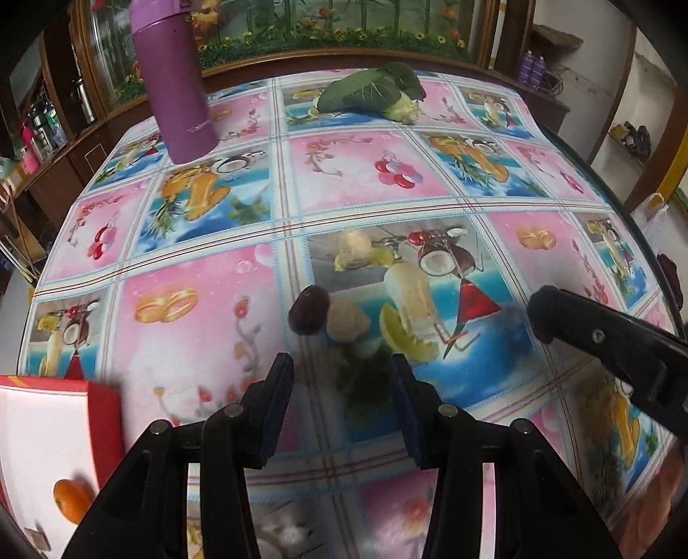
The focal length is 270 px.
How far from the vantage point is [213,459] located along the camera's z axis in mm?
54

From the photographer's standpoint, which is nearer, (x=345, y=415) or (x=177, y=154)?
(x=345, y=415)

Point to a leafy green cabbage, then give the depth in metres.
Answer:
(372, 92), 0.252 metres

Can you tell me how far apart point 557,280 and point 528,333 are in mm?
65

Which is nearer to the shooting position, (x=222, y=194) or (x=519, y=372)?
(x=519, y=372)

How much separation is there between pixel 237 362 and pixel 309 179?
0.155 m

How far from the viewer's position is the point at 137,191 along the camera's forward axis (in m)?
0.215

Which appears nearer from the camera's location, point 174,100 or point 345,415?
point 345,415

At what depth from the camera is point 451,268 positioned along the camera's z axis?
161 millimetres

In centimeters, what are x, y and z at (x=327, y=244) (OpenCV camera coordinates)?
(-0.9, -3.0, 16.9)

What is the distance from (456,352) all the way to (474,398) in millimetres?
28

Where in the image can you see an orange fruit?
[71, 499]

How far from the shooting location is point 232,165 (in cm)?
22.5

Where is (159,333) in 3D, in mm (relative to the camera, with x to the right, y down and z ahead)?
(-114, 26, 136)

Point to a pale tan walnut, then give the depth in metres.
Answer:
[345,320], 0.135 metres

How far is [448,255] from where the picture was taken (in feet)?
0.545

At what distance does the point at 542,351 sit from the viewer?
13.1cm

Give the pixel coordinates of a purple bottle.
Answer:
[174,81]

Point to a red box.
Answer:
(103,413)

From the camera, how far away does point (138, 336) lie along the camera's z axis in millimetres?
134

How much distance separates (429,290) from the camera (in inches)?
6.01

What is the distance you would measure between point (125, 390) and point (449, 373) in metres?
0.192
